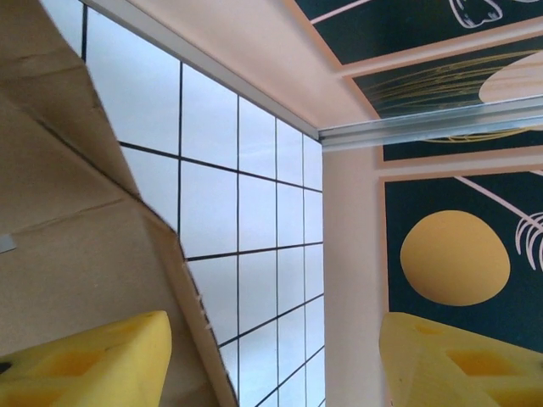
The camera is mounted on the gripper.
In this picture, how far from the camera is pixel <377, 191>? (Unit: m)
about 0.691 meters
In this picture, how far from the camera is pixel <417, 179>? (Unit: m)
about 0.657 meters
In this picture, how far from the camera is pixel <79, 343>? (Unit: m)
about 0.072 meters
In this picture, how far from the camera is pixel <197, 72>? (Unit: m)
about 0.354 meters
